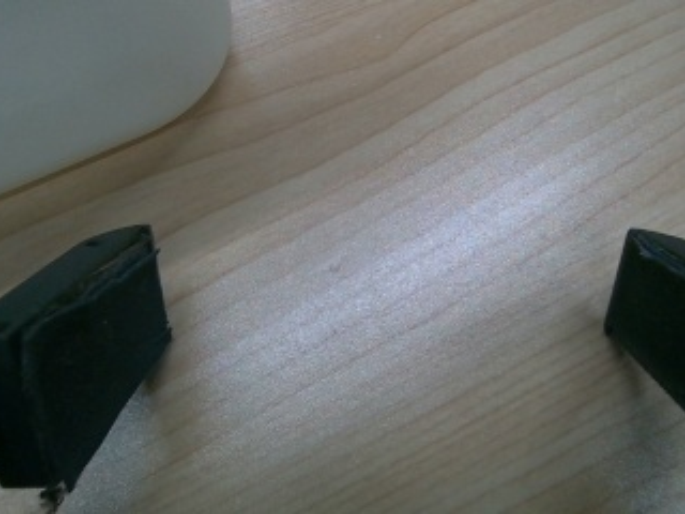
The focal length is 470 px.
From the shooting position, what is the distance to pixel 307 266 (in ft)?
0.34

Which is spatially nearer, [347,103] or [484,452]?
[484,452]

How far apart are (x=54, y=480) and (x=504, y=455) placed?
75 mm

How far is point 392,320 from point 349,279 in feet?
0.04

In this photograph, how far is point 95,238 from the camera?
0.270 ft

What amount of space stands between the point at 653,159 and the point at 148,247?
118mm

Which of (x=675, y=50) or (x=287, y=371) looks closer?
(x=287, y=371)

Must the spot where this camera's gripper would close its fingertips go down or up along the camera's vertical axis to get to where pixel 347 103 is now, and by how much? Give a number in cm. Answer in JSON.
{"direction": "up", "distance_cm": 4.1}

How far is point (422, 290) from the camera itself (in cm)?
10.1

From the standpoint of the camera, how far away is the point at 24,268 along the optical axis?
10.4cm

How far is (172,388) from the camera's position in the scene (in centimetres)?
9.4

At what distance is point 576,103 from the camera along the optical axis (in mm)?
120

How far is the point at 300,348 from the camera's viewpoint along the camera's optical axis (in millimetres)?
97

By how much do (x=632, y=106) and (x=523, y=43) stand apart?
0.110 ft

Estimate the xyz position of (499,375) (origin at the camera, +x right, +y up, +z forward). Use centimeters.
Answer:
(3.3, -2.5, 9.5)

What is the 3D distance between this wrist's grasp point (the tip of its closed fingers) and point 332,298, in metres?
0.02

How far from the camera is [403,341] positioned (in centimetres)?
9.7

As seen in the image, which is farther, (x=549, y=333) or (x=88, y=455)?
(x=549, y=333)

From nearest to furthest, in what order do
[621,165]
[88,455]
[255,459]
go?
1. [88,455]
2. [255,459]
3. [621,165]

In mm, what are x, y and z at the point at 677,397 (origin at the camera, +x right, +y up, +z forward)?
(54, -22, 72)

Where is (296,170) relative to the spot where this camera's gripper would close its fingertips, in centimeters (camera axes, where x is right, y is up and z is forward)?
(-2.4, 2.3, 0.1)

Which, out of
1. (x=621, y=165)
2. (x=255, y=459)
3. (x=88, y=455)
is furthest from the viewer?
(x=621, y=165)

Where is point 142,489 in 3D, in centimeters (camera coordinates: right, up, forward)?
(-3.8, -4.4, 8.8)

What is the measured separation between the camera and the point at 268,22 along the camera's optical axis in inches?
5.15

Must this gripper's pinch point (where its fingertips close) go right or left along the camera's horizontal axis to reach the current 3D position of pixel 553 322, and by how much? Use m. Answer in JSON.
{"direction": "right", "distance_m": 0.032}

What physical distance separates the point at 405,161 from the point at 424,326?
41 mm

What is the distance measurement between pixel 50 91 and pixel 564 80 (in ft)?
0.40
